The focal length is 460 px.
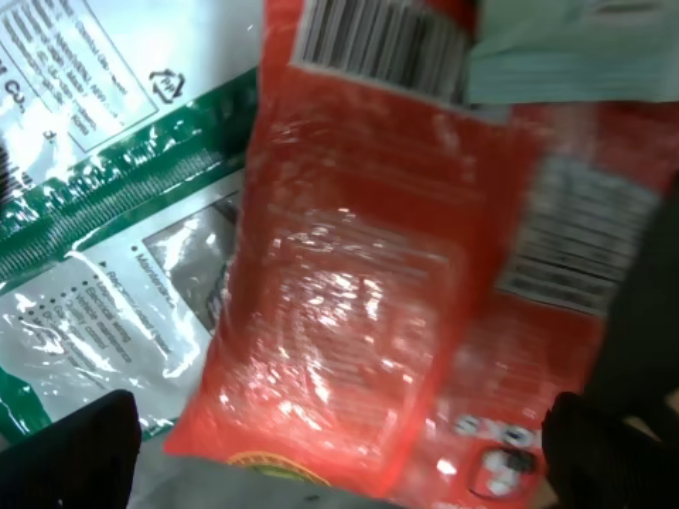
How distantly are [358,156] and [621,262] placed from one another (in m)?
0.062

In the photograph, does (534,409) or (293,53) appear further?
(534,409)

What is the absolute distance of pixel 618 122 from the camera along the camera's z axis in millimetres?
94

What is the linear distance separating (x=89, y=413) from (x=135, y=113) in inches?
2.76

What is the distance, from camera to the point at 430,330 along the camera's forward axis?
0.102 meters

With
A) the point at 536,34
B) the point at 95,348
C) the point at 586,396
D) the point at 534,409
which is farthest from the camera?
the point at 586,396

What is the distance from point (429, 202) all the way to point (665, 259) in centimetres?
10.0

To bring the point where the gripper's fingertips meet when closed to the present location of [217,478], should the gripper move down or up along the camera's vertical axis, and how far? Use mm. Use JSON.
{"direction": "down", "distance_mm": 49}

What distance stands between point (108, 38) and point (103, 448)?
0.293 ft

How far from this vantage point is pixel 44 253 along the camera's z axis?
0.404 ft

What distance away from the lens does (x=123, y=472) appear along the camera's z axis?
0.295ft

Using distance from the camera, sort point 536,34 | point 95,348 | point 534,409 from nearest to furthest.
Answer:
point 536,34 < point 534,409 < point 95,348

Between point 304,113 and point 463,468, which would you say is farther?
point 463,468

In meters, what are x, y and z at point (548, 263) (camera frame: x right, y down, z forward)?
(0.044, 0.002, 0.098)

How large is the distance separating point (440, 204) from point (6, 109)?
10.5 centimetres

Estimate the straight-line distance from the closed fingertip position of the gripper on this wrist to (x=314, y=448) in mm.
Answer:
22

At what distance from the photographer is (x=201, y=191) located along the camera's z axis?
12.0 cm

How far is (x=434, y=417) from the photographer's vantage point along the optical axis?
4.36 inches

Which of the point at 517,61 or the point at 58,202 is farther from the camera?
the point at 58,202

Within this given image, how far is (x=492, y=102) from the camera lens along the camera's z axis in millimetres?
89

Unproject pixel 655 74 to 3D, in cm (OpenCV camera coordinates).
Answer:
(6.1, -3.5, 8.8)

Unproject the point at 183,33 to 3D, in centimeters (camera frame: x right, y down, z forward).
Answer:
(-3.6, -5.2, 10.7)

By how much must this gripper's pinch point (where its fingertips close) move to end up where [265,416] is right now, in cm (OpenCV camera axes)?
(-1.7, 0.5, 1.5)

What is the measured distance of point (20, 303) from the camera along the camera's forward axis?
0.128 meters

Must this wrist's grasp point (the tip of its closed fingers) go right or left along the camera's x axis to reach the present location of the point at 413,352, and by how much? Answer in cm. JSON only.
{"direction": "right", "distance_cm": 1.8}

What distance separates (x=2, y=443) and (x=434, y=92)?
0.568 feet

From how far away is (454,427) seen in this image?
11.2cm
